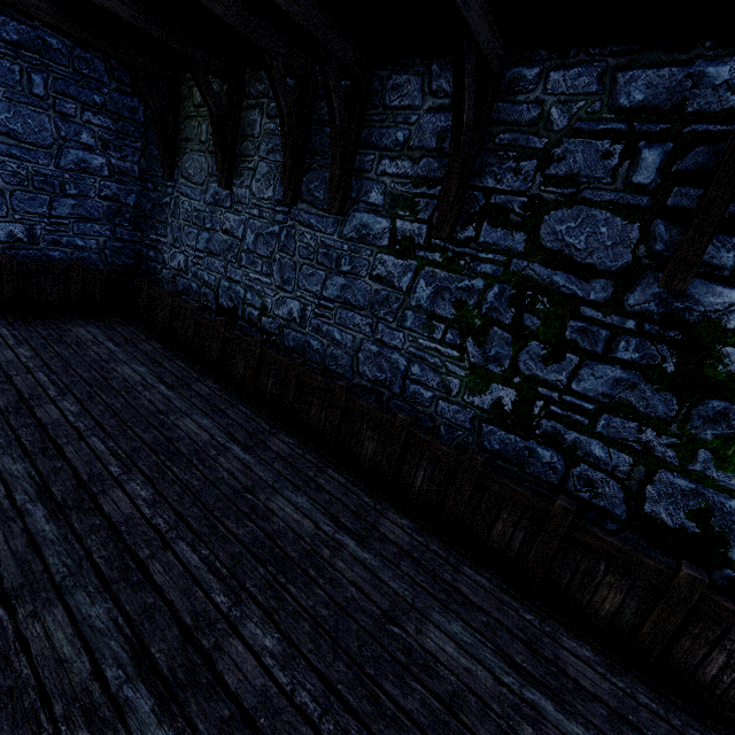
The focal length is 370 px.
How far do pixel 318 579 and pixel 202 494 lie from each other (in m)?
1.56

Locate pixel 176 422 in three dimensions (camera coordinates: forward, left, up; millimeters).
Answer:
(5074, 2640, -753)

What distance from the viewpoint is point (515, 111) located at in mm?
3750

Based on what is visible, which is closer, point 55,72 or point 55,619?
point 55,619

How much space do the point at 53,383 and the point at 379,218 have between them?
5.11 m

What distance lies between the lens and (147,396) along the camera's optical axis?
5.50m

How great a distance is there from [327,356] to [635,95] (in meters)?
4.38

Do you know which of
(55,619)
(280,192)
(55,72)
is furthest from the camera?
(55,72)

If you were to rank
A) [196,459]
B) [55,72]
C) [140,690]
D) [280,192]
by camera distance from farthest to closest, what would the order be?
1. [55,72]
2. [280,192]
3. [196,459]
4. [140,690]

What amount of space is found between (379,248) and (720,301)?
3458 millimetres

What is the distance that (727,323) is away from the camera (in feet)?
9.86

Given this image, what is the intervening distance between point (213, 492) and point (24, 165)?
7.13 metres

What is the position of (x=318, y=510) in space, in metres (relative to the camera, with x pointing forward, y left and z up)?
(4.16, 0.55, -1.62)

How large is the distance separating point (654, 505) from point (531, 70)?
4.35 metres

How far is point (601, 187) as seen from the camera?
11.2ft

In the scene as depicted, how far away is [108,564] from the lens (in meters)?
2.97

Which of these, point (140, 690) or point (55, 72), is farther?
point (55, 72)

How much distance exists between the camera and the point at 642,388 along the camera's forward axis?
338 centimetres

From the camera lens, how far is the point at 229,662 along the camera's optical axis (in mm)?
2541

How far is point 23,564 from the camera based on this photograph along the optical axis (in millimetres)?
2803

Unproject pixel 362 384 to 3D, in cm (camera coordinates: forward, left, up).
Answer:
(527, 7, -24)

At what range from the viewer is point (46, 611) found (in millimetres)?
2549

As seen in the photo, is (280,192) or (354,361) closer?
(354,361)
